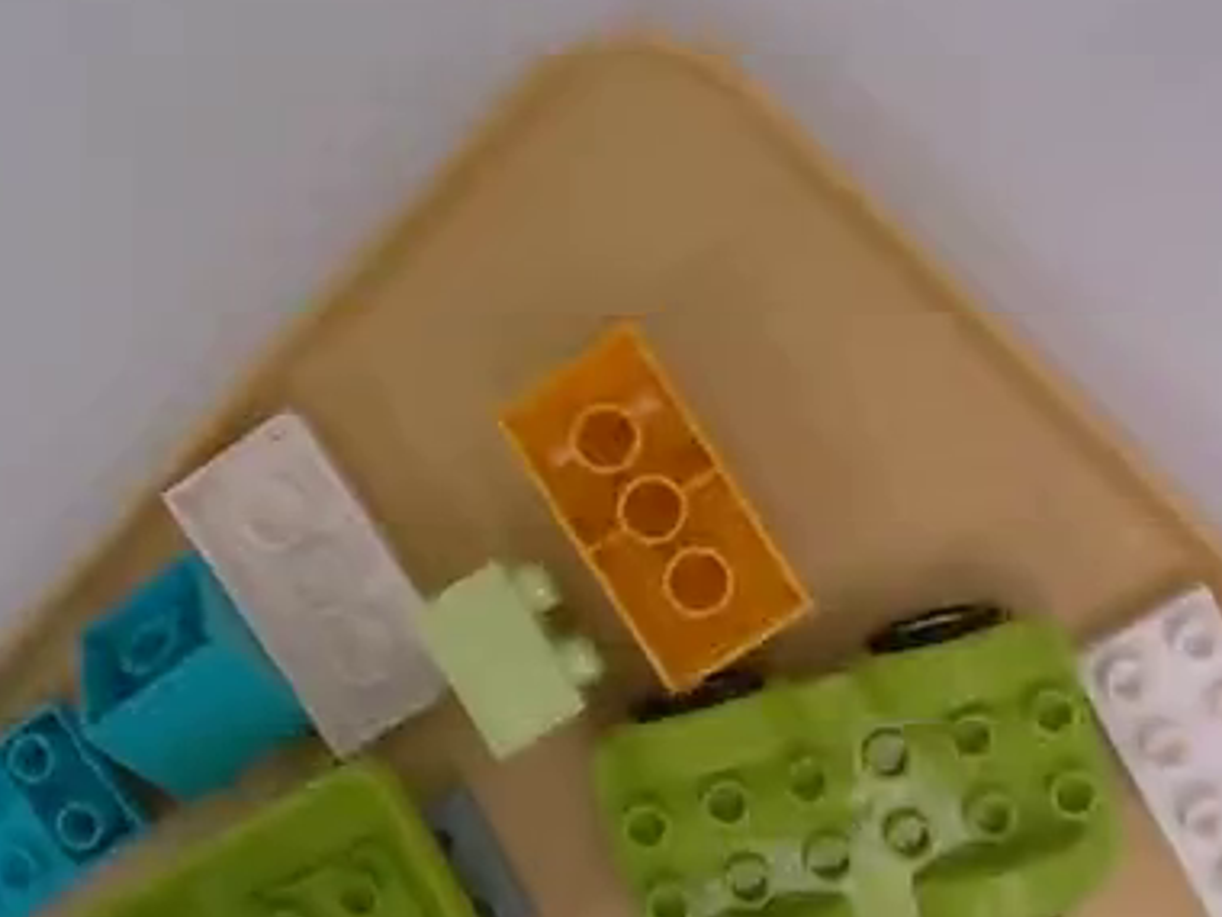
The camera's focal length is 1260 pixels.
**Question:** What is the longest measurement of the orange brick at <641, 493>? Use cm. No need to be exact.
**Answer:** 6 centimetres

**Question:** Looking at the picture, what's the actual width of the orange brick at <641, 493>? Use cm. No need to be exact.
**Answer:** 3 centimetres

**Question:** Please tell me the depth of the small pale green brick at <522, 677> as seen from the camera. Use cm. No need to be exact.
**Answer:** 23 centimetres

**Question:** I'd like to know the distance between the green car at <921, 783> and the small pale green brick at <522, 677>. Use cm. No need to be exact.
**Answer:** 8 centimetres

